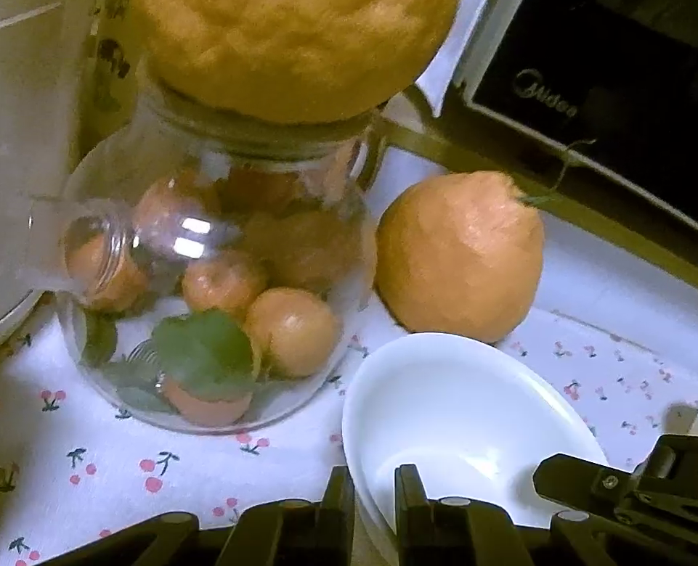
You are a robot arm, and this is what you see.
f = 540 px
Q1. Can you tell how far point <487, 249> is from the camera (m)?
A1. 0.265 meters

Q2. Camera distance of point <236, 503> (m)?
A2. 0.189 meters

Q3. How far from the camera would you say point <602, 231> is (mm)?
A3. 368 millimeters

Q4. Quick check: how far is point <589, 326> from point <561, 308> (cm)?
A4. 2.8 centimeters

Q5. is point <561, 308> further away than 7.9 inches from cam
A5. yes

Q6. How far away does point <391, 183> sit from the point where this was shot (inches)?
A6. 14.3 inches

